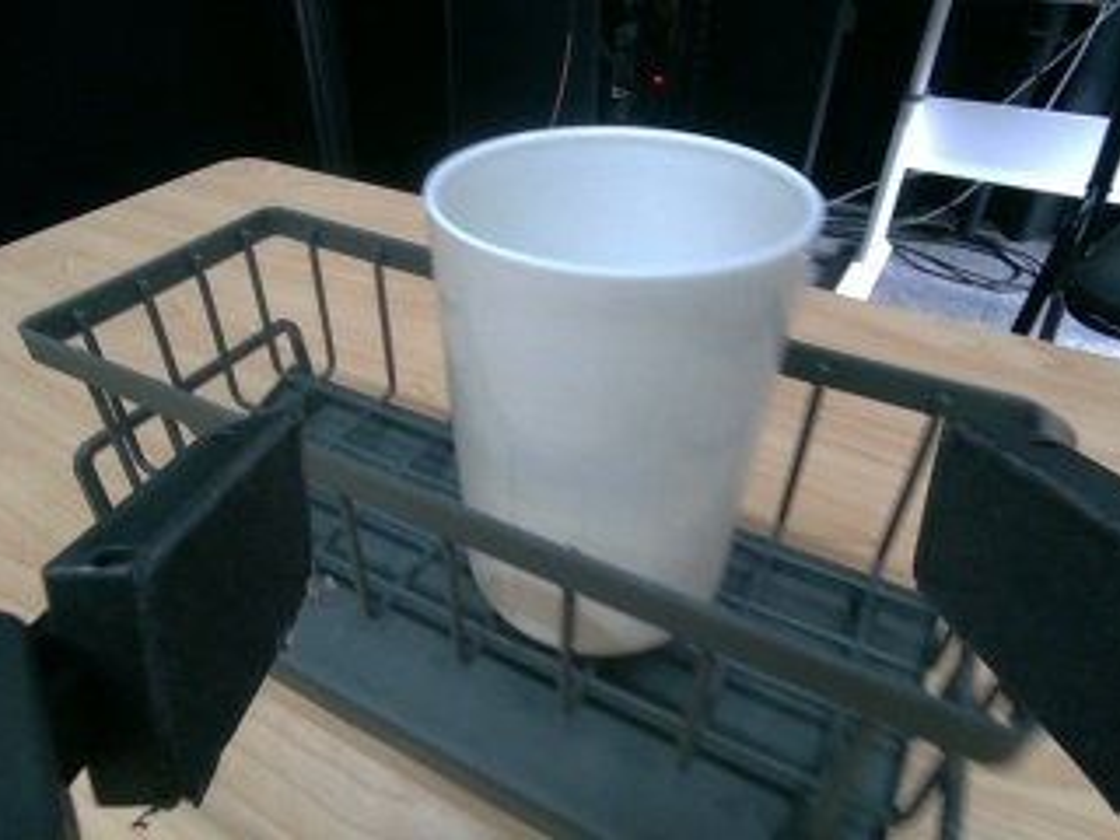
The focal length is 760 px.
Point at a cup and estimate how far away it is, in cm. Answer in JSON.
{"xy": [624, 376], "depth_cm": 12.6}
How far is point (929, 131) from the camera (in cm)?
154.1
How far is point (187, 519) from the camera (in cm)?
6.6
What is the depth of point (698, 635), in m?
0.12
